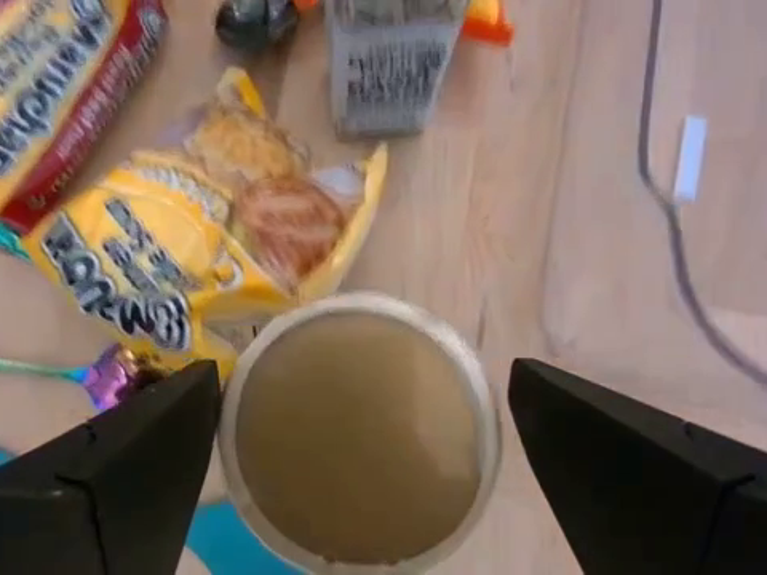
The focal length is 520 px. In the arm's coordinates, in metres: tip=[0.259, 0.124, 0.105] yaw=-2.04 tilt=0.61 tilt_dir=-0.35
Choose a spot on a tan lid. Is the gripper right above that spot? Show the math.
Tan lid: pixel (357, 440)
Where the gripper would land: (362, 377)
Offset right in the image ≈ 0.000 m
Offset up in the image ≈ -0.013 m
Image right, in the arm's axes = (cos(yaw), sin(yaw)) = (cos(-2.04), sin(-2.04)) = (-0.452, -0.892)
Image up, in the arm's axes = (-sin(yaw), cos(yaw)) = (0.892, -0.452)
Move = offset right × image right + offset up × image up = 0.000 × (-0.452, -0.892) + (-0.013) × (0.892, -0.452) = (-0.012, 0.006) m
Goal = tip + move = (0.259, 0.124) + (-0.012, 0.006) = (0.247, 0.130) m
Distance to move = √((-0.012)² + 0.006²) = 0.013 m
Lined up (within 0.02 m)? 0.013 < 0.02, so yes
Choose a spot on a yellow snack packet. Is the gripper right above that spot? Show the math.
Yellow snack packet: pixel (174, 254)
Where the gripper would land: (362, 377)
Offset right in the image ≈ -0.063 m
Offset up in the image ≈ 0.047 m
Image right, in the arm's axes = (cos(yaw), sin(yaw)) = (cos(-2.04), sin(-2.04)) = (-0.452, -0.892)
Image up, in the arm's axes = (-sin(yaw), cos(yaw)) = (0.892, -0.452)
Move = offset right × image right + offset up × image up = -0.063 × (-0.452, -0.892) + 0.047 × (0.892, -0.452) = (0.070, 0.035) m
Goal = tip + move = (0.259, 0.124) + (0.070, 0.035) = (0.329, 0.159) m
Distance to move = √(0.070² + 0.035²) = 0.078 m
Lined up (within 0.02 m)? 0.078 ≥ 0.02, so no
